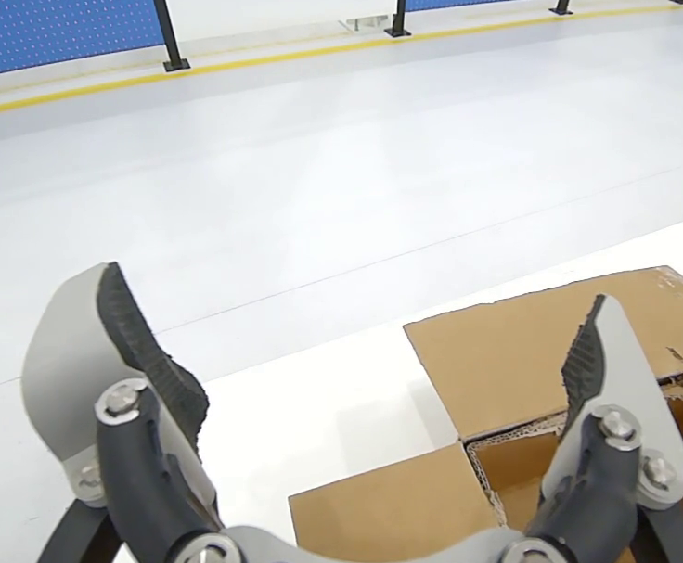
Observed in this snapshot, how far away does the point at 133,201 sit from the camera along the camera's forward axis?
1.75 m

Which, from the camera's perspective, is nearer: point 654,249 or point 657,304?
point 657,304

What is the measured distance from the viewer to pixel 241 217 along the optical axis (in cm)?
168.2

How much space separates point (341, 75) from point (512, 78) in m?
0.98

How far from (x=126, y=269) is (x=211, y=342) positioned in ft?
1.47

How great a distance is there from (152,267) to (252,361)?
20.66 inches

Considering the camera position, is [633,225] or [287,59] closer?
[633,225]

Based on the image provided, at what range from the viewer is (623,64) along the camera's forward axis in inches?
103.31

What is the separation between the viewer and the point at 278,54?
8.734 feet

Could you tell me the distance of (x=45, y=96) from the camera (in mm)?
2317

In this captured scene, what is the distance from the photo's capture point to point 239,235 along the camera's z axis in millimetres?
1622

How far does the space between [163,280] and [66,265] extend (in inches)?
14.12

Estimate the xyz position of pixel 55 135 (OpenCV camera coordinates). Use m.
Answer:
(-1.320, -0.671, 2.063)

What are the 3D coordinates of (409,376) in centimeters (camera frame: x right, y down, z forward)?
(8.0, 11.0, 51.6)

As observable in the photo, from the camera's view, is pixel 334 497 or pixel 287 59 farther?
pixel 287 59

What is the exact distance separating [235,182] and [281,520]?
1.59 metres

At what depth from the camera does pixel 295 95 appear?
7.557ft

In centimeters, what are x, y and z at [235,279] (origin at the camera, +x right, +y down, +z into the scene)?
(-34.8, -0.6, 148.1)

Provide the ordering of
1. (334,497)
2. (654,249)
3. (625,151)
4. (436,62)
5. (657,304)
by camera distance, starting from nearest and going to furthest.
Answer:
(334,497) → (657,304) → (654,249) → (625,151) → (436,62)

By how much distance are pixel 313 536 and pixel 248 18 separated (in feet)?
9.28

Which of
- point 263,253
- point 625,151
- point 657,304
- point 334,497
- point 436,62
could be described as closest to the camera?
point 334,497

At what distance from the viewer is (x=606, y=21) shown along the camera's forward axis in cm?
312.8

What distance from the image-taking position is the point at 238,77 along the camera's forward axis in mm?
2437
